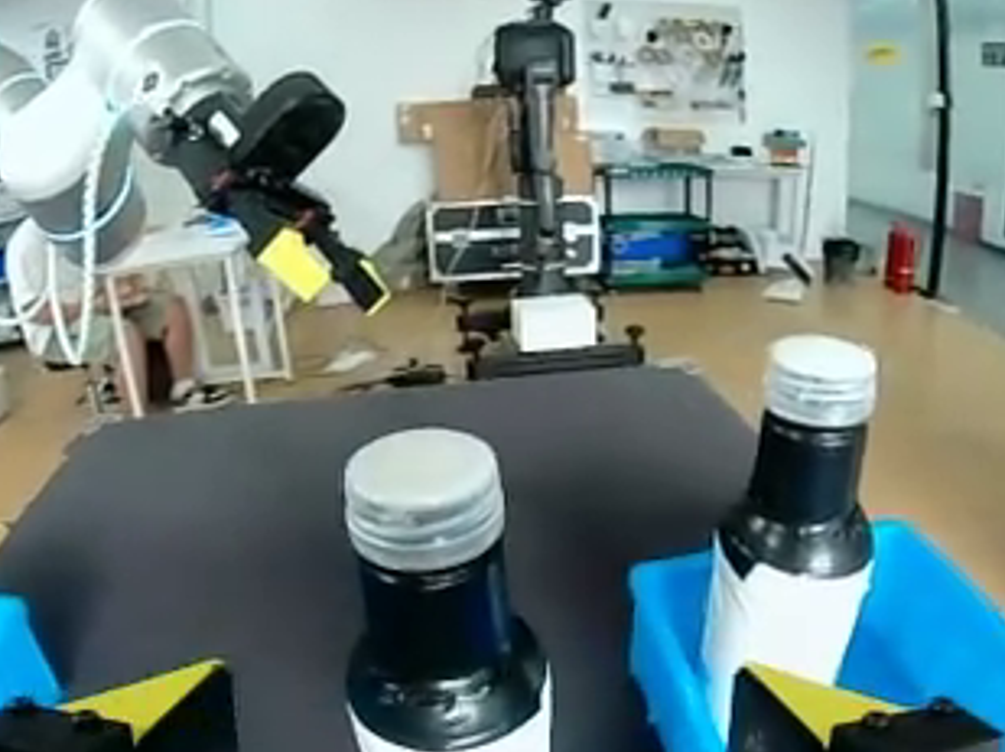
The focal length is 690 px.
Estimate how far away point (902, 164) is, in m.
3.754
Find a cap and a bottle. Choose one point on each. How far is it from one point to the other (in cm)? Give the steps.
Cap: at (424, 486), depth ≈ 16.1 cm
Bottle: at (443, 668), depth ≈ 17.5 cm
Gap across the image ≈ 5.0 cm
Depth gap = 17.5 - 16.1 = 1.4 cm
Straight-line distance = sqrt(gap across the image^2 + depth gap^2) = sqrt(5.0^2 + 1.4^2) = 5.2 cm
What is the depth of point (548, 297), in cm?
257.9
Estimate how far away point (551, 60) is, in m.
2.219
